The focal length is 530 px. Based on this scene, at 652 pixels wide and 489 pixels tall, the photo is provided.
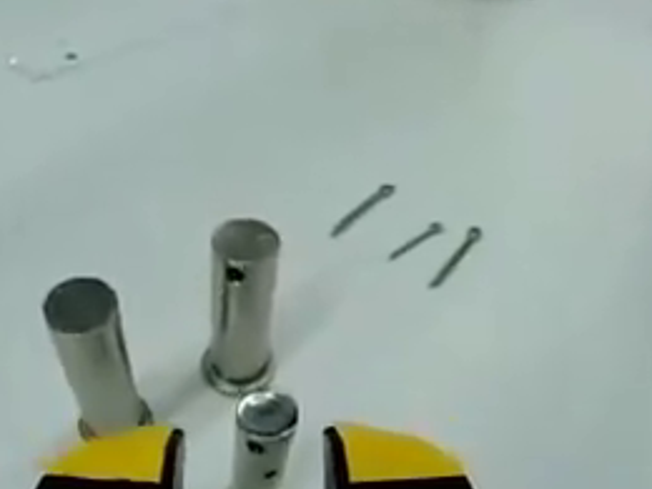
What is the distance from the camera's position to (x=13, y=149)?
0.269 metres

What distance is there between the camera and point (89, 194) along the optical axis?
250 millimetres

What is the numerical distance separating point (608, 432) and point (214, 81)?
32.7 cm

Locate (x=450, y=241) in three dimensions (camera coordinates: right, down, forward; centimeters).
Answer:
(6.3, -0.1, 26.3)

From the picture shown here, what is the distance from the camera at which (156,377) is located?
0.181m

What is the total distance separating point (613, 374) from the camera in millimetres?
209

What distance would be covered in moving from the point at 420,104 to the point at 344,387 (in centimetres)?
24.7

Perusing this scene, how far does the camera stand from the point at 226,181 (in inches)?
10.75

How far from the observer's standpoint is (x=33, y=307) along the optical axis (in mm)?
192

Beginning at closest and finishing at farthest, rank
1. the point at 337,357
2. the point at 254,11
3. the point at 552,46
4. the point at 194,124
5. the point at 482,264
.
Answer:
the point at 337,357 → the point at 482,264 → the point at 194,124 → the point at 254,11 → the point at 552,46

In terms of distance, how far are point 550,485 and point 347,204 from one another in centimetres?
16.7

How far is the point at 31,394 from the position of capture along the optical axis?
0.537 feet

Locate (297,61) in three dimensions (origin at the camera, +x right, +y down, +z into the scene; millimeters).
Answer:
(-21, -145, 404)

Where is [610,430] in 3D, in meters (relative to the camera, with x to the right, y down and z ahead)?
(0.120, 0.077, 0.188)

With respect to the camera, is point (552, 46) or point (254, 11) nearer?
point (254, 11)

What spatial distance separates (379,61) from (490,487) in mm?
355

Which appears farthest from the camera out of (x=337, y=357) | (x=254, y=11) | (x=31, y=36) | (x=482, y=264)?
(x=254, y=11)

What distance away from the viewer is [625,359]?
217 mm

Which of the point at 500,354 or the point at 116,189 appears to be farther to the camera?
the point at 116,189

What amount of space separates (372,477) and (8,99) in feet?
1.144

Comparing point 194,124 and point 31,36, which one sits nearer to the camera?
point 194,124

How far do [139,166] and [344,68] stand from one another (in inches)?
7.92

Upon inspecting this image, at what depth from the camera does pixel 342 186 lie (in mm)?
284
